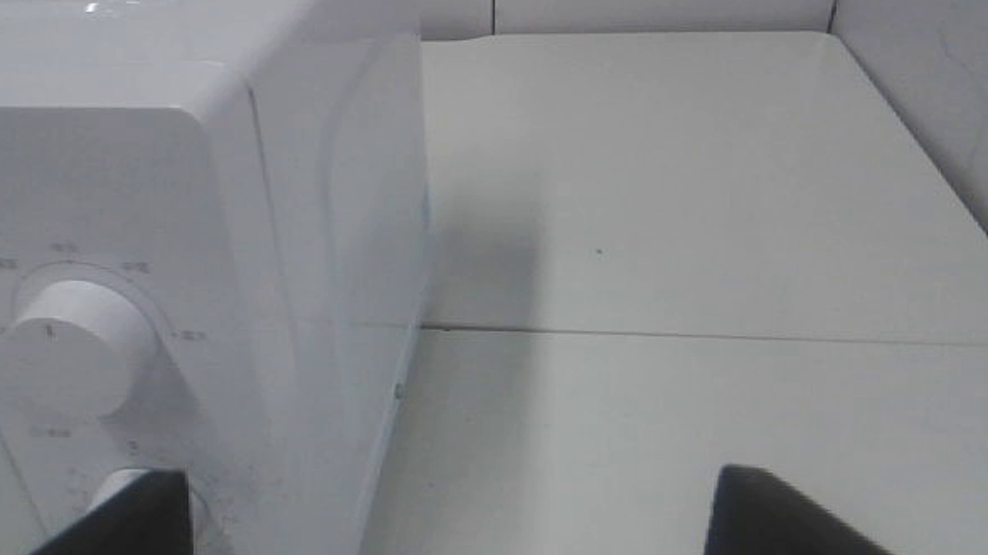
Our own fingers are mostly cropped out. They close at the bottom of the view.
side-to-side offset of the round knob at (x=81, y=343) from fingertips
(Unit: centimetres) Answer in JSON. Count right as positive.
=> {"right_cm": -9.8}
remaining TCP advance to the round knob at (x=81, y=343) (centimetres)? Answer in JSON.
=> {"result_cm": 11.2}
